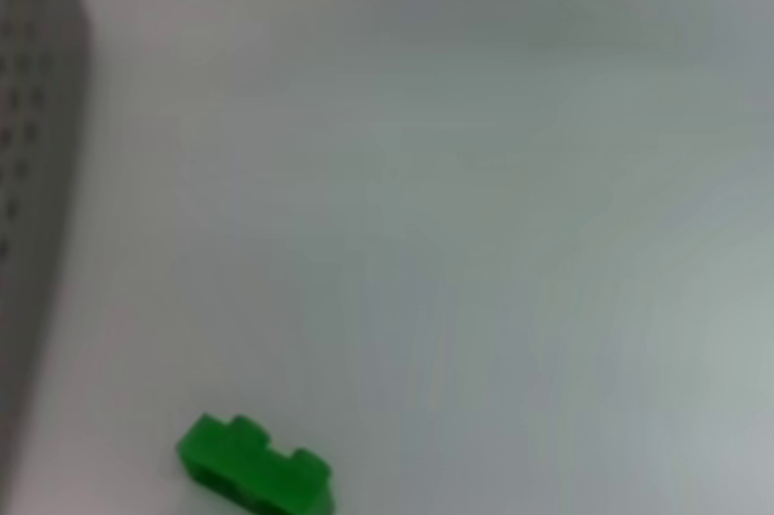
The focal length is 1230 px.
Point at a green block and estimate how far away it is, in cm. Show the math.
Pixel: (231, 459)
Endpoints: (188, 431), (331, 511)
Apparent size = sqrt((331 - 188)**2 + (511 - 431)**2) = 164 px
Physical size ~ 3.4 cm
Distance from the camera = focal length * physical size / apparent size = 1230 * 3.4 / 164 = 25.5 cm
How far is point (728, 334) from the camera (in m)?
0.282
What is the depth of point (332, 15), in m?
0.339
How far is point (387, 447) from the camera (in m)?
0.266
